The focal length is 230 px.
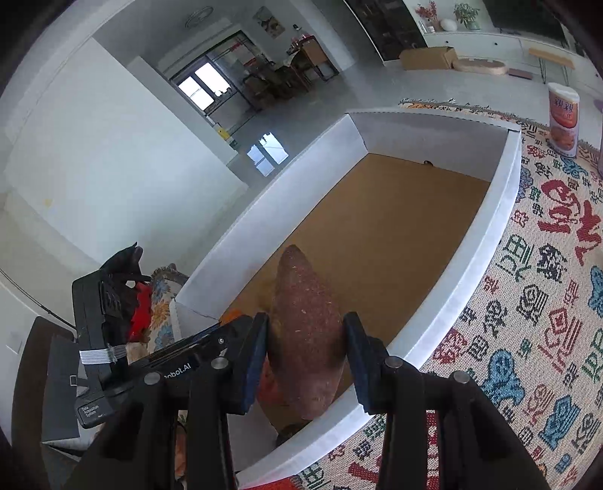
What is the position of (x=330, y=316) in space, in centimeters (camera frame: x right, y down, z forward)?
(1.2, 2.7, 10.6)

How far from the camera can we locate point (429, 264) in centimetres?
24.4

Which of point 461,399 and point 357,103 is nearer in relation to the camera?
point 461,399

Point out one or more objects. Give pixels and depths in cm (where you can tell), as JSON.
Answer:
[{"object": "sweet potato", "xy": [307, 332], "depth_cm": 10.0}, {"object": "cloth", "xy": [547, 302]}]

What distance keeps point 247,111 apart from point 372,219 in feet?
17.926

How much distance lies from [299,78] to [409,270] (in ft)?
13.517

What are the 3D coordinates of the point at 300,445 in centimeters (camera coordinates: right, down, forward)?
(-0.3, 13.4, 12.7)

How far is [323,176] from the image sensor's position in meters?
0.393

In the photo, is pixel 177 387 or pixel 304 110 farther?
pixel 304 110

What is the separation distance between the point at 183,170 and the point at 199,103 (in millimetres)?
3830

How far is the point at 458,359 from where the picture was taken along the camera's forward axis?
0.581 ft

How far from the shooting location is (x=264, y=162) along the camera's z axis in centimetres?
216.4

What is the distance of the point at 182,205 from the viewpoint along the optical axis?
1712 mm

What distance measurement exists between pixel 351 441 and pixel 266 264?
0.311 metres

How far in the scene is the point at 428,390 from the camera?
0.063 m

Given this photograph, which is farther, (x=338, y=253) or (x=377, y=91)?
(x=377, y=91)

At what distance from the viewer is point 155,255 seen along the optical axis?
1.744 metres

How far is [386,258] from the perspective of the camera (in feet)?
0.923
